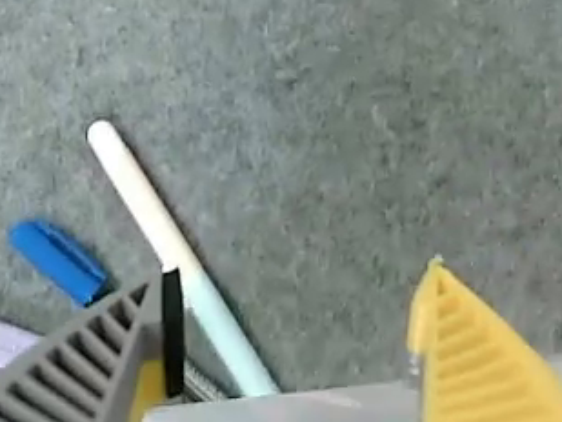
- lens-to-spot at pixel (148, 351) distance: 117 mm
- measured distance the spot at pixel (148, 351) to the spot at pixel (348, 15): 261 mm
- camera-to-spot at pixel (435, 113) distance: 351 mm
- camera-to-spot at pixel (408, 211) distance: 343 mm
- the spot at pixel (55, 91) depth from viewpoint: 329 mm
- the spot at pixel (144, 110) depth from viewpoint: 333 mm
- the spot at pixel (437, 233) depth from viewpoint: 344 mm
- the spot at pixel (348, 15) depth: 352 mm
